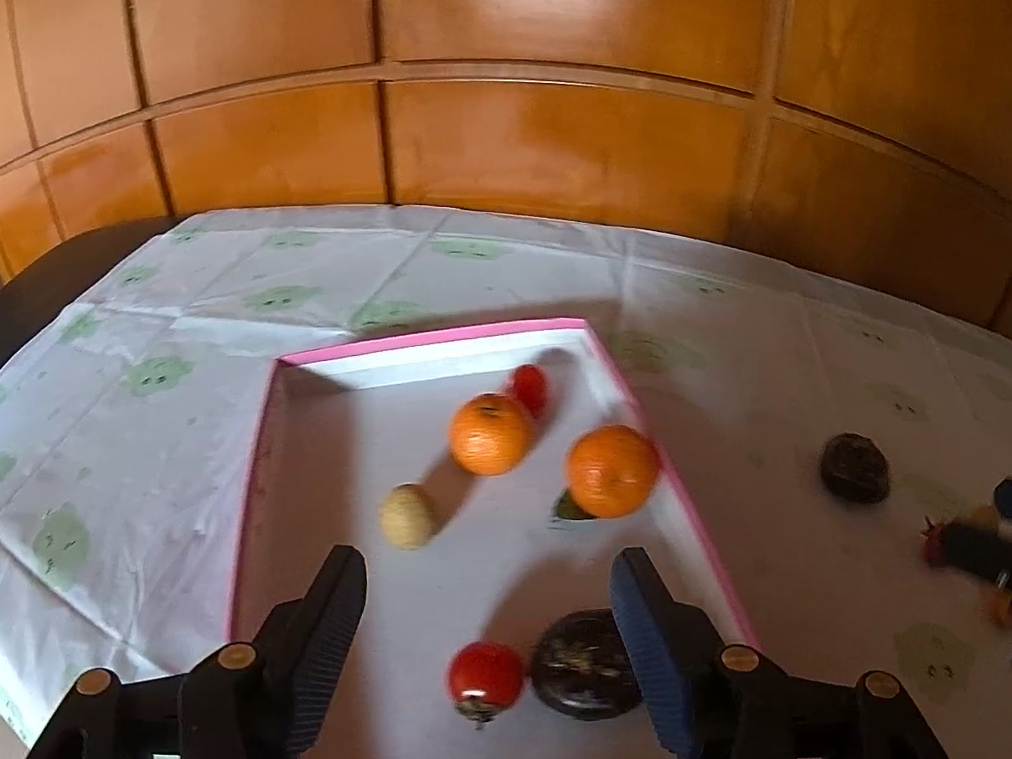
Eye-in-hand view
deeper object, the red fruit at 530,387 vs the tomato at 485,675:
red fruit
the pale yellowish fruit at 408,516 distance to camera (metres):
0.209
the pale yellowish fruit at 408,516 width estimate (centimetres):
2.4
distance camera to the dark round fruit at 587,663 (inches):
6.2
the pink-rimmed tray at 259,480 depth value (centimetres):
22.4
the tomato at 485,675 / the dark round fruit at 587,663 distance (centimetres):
3.5
